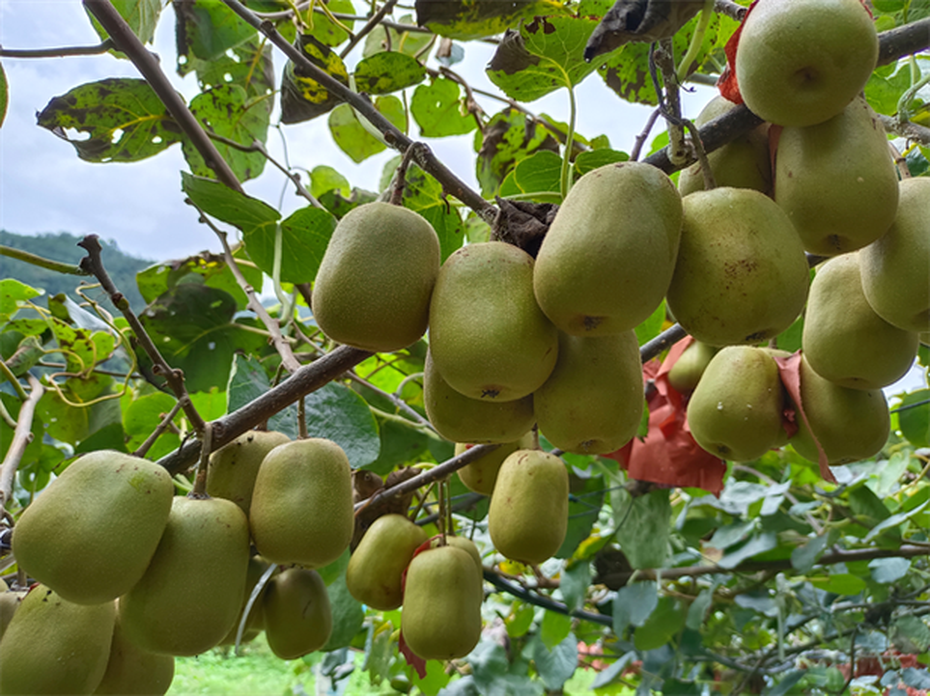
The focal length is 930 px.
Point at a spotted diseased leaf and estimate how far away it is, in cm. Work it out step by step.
Position in the image: (112, 121)
Edges: (41, 112), (180, 128)
Size in the image = sqrt((180 - 41)^2 + (128 - 112)^2) = 140 px
True size ≈ 8.7 cm
Depth = focal length * true size / size in the image = 930 * 8.7 / 140 = 57.8 cm
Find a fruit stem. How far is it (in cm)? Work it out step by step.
Position in the image: (569, 143)
Edges: (562, 199), (573, 88)
Size in the image = sqrt((573 - 562)^2 + (199 - 88)^2) = 112 px
True size ≈ 4.6 cm
Depth = focal length * true size / size in the image = 930 * 4.6 / 112 = 38.2 cm
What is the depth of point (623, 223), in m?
0.31
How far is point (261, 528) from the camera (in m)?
0.38
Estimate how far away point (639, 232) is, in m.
0.31
